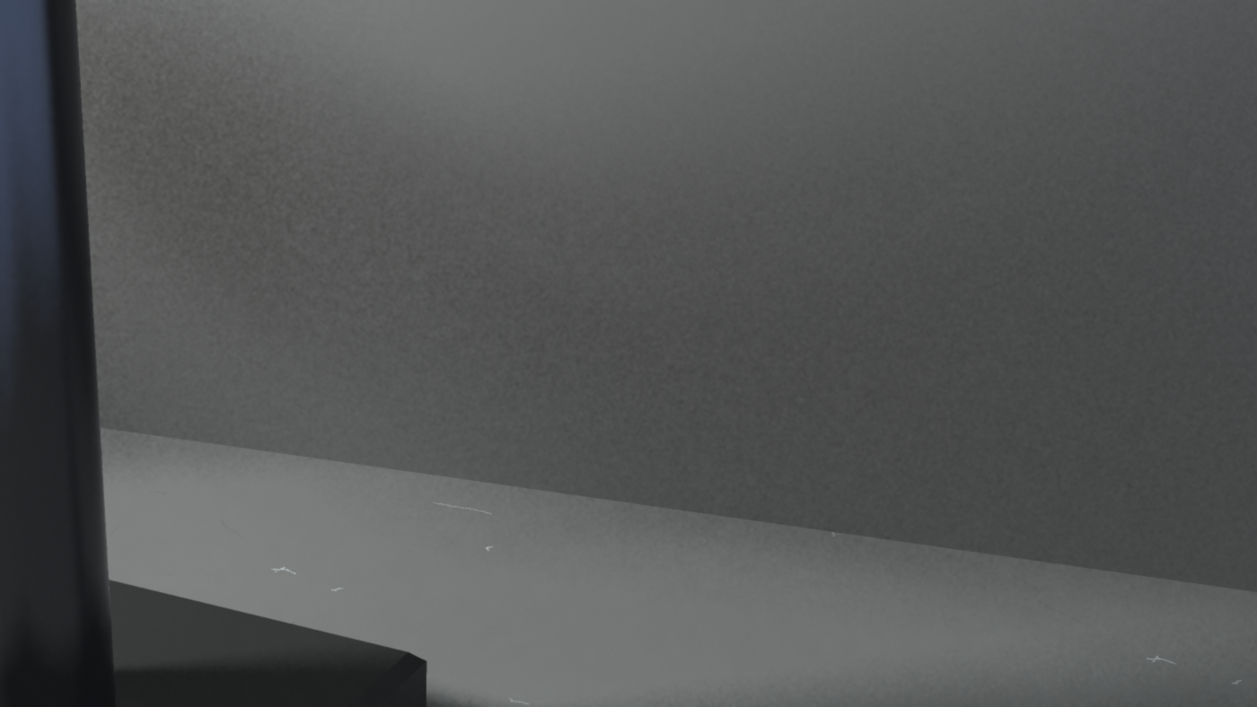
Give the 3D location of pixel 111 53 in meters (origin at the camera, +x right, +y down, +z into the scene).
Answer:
(-0.106, -0.061, 0.345)

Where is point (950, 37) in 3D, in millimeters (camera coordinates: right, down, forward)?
(58, -57, 302)

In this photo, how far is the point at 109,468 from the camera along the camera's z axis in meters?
0.35

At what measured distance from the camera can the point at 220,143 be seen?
34.4 centimetres

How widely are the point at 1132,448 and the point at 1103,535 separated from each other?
0.02 meters

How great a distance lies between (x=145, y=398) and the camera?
1.204 feet

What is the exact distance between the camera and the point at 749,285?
0.33 m

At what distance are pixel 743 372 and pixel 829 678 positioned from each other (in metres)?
0.07

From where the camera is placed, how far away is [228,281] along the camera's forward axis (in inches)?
13.91

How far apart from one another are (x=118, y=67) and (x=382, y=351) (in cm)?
7.9

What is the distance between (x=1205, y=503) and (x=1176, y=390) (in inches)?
0.90

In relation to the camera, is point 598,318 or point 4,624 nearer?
point 4,624

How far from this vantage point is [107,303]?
362 mm

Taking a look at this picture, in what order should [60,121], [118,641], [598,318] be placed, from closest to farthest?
[60,121], [118,641], [598,318]

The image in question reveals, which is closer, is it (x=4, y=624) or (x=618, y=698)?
(x=4, y=624)

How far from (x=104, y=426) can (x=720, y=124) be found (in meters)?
0.15

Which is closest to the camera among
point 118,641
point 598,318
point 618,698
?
point 118,641

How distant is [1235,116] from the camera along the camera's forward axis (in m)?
0.29

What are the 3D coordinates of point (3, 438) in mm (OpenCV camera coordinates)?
(-76, 10, 205)

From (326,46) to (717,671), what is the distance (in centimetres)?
14.6

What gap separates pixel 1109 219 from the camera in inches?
11.99

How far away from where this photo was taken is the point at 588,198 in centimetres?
32.8
